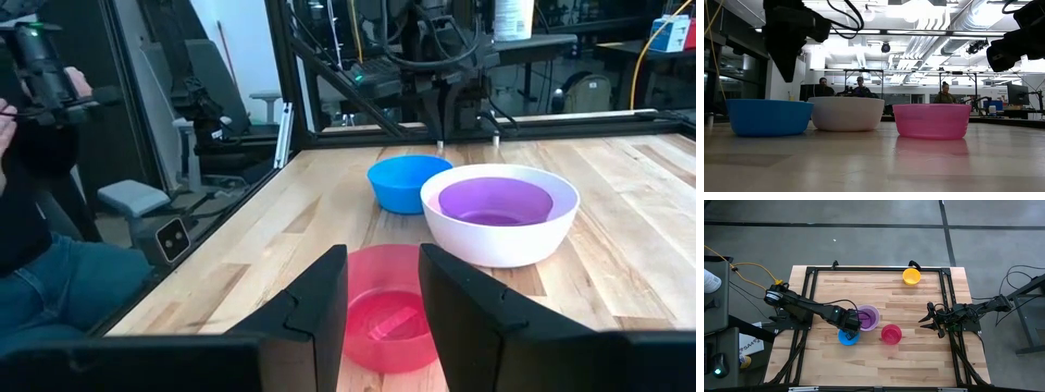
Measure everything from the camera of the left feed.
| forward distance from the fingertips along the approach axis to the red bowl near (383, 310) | 6.6 inches |
